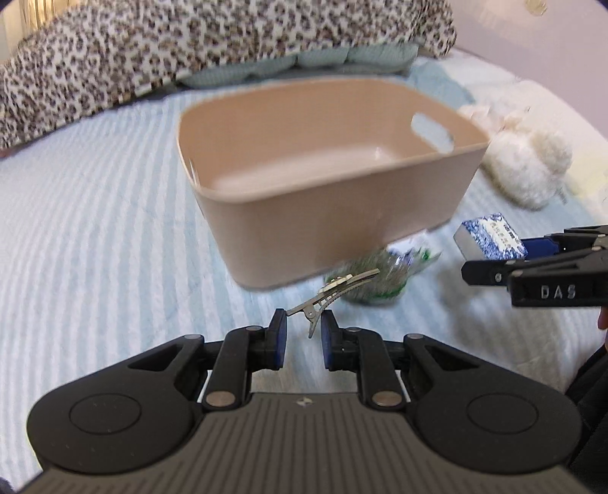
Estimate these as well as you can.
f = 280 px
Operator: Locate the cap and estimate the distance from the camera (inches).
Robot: No cap in view, so I can't say.
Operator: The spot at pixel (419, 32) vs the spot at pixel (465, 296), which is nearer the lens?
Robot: The spot at pixel (465, 296)
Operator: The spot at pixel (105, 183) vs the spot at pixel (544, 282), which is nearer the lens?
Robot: The spot at pixel (544, 282)
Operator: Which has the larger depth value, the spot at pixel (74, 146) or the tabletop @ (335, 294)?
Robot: I can't spot any tabletop.
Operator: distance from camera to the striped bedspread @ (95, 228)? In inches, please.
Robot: 10.7 inches
